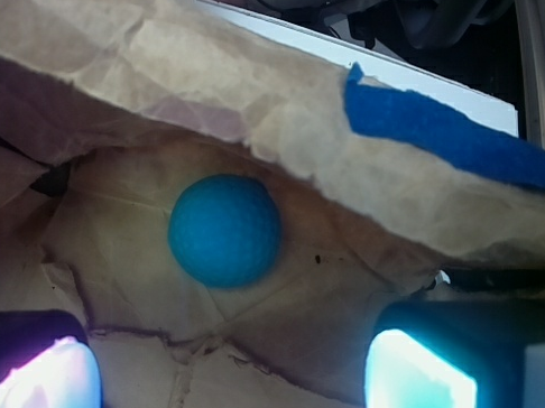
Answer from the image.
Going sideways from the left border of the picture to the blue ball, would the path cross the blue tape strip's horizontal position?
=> no
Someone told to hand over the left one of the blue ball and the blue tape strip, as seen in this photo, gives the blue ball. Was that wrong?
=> no
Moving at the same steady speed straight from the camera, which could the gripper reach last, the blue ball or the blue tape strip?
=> the blue ball
